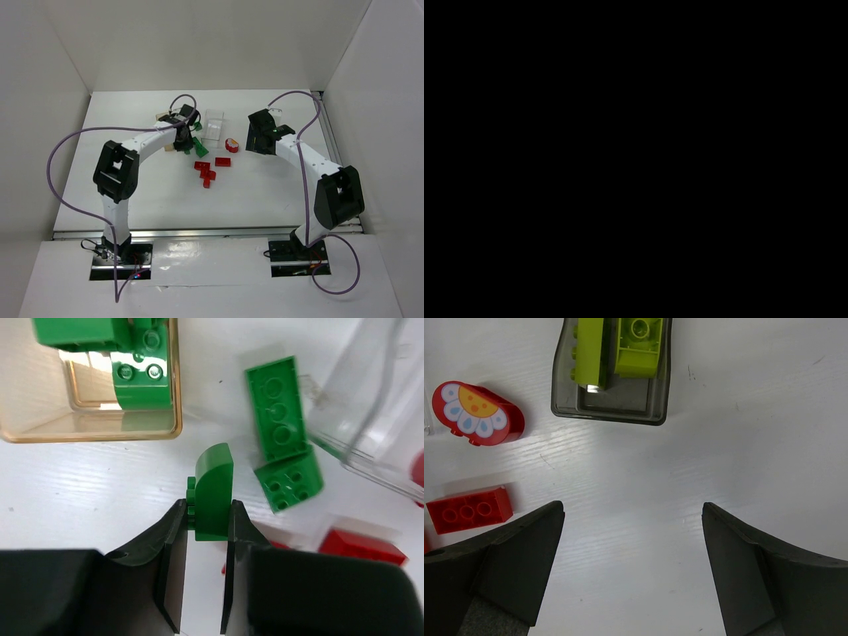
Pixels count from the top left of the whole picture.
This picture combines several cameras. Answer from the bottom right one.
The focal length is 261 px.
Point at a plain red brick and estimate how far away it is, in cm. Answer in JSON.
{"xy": [469, 509], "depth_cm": 23.6}
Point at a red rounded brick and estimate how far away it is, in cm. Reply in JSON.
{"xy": [477, 414], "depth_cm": 20.7}
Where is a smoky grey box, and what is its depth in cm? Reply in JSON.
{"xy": [609, 417], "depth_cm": 23.7}
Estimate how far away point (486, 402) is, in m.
0.206
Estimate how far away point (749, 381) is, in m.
0.243
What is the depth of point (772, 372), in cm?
24.2
